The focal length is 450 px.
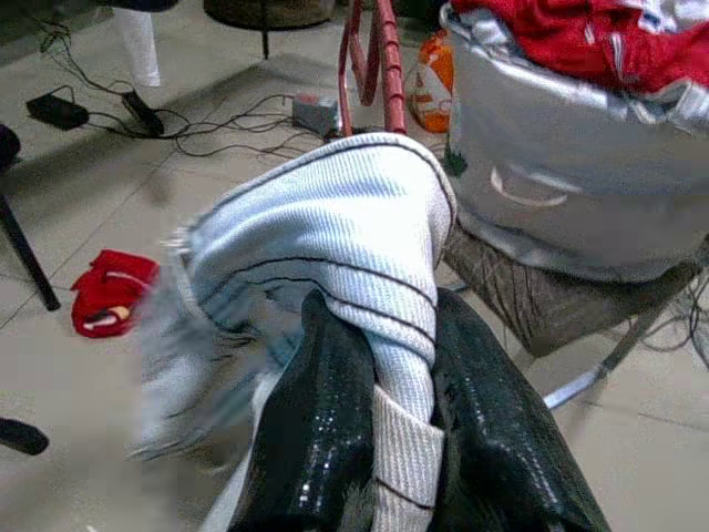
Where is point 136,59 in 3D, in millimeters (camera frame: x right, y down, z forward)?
(-460, -429, 955)

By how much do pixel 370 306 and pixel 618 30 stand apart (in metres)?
0.63

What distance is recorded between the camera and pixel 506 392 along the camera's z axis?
0.06 m

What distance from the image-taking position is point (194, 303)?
141 millimetres

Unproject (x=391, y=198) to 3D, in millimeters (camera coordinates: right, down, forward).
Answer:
(7, -12, 84)

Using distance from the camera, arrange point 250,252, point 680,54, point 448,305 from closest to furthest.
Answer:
point 448,305, point 250,252, point 680,54

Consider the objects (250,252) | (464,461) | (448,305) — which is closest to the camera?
(464,461)

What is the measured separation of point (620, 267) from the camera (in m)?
0.62

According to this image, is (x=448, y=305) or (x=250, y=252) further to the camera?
(x=250, y=252)

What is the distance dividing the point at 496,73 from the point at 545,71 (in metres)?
0.05

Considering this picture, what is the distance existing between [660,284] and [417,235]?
0.75 m

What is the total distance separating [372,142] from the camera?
9.2cm

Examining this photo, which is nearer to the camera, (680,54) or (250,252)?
(250,252)

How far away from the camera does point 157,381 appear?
0.588 ft

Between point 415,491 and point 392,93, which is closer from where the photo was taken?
point 415,491

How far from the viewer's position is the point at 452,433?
0.06 meters

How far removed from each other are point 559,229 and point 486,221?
10.5 centimetres

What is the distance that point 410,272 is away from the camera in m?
0.07

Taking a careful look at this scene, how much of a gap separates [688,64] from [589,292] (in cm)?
30.2

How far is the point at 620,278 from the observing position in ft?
2.09

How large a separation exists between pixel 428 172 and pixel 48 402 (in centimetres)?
105.8

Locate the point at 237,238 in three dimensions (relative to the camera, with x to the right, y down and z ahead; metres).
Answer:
(-0.028, -0.005, 0.108)

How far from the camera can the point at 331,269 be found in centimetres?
7.7
